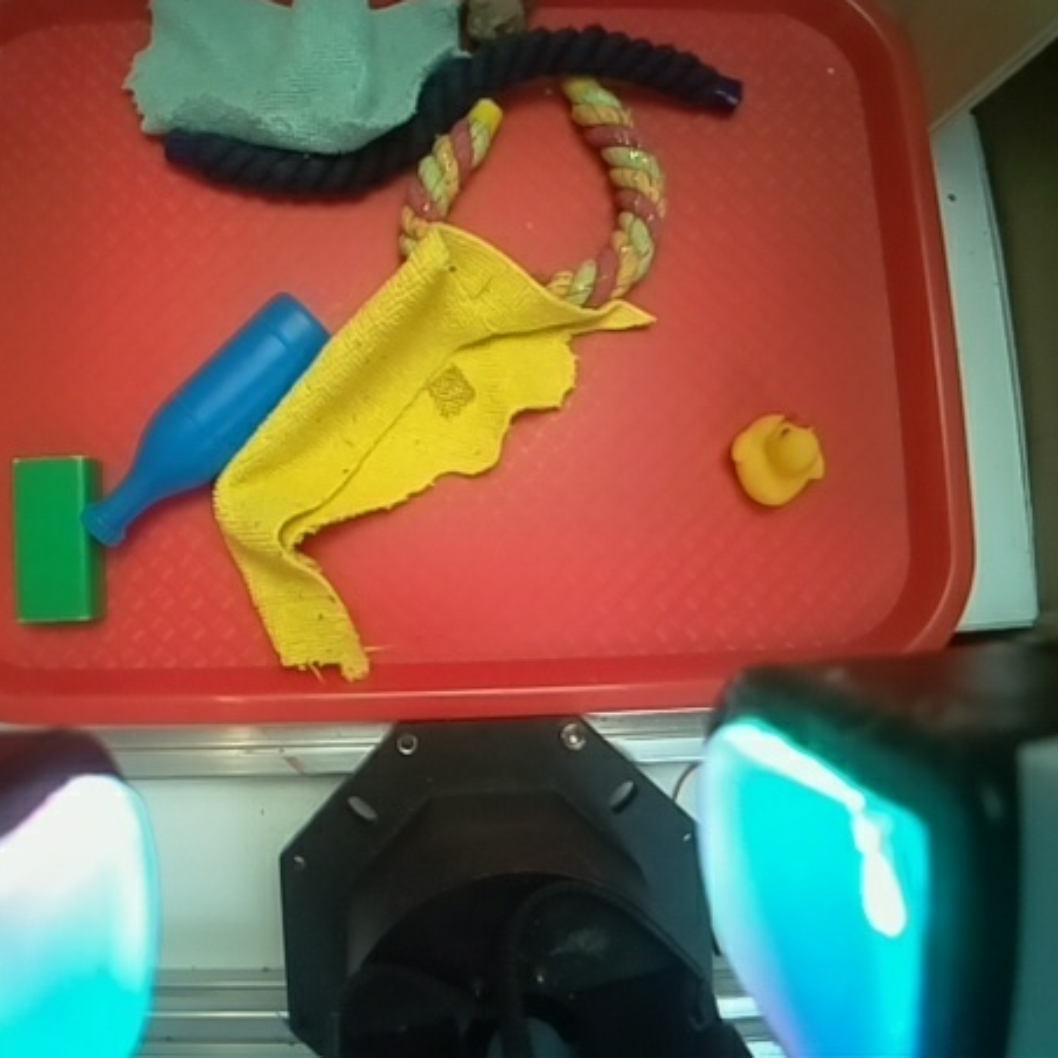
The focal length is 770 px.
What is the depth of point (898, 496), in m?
0.292
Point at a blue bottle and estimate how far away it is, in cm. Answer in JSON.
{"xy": [209, 416], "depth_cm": 26.7}
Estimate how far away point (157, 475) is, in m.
0.270
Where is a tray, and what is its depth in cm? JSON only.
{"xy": [426, 638], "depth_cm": 28.5}
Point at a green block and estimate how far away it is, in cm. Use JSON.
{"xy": [57, 538], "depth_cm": 27.1}
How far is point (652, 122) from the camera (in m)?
0.301
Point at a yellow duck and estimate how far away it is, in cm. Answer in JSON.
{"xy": [776, 456], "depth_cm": 28.1}
